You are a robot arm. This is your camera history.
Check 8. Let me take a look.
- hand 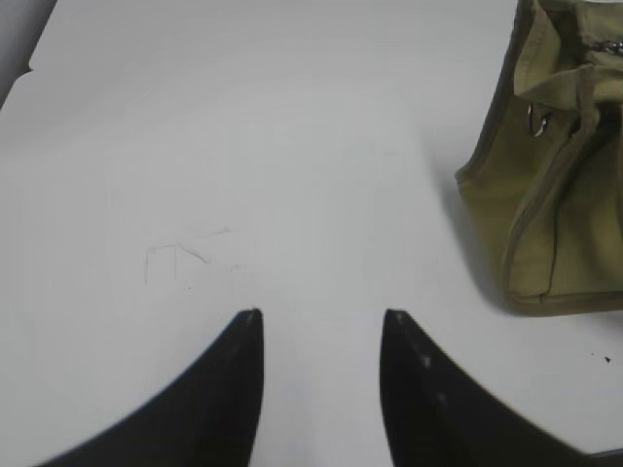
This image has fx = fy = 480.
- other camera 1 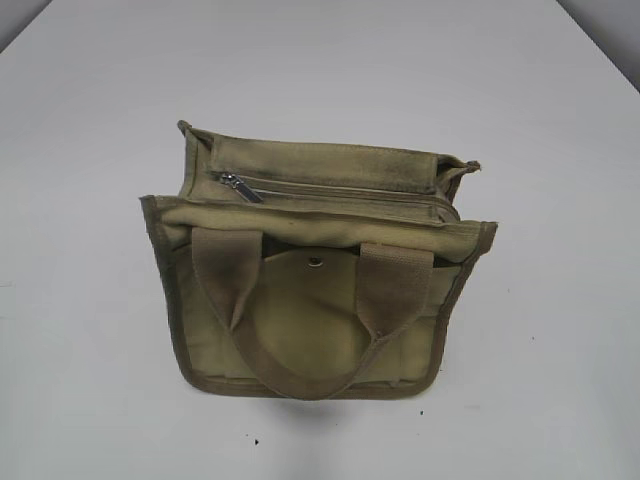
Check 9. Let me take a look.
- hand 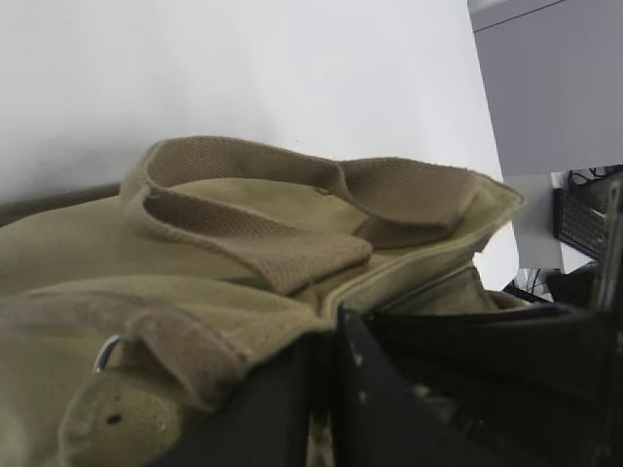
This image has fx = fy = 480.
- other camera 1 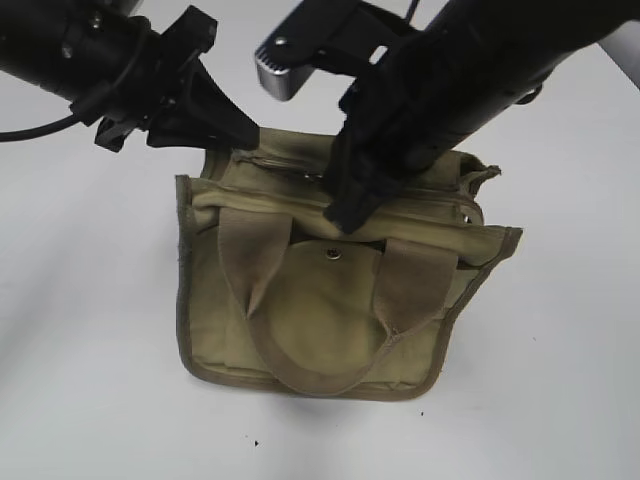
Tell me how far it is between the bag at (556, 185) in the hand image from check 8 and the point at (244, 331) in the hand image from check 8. 23.9 centimetres.
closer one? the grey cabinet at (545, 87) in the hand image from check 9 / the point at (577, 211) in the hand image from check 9 The grey cabinet at (545, 87) in the hand image from check 9.
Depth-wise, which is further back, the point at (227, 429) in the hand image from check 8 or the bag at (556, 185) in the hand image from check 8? The bag at (556, 185) in the hand image from check 8.
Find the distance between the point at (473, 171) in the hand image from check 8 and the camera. 39.0 centimetres.
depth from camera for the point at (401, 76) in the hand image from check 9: 45.2 centimetres.
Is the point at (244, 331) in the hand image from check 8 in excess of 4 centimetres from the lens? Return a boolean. True
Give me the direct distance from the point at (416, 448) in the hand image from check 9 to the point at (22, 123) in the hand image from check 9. 22.9 centimetres.
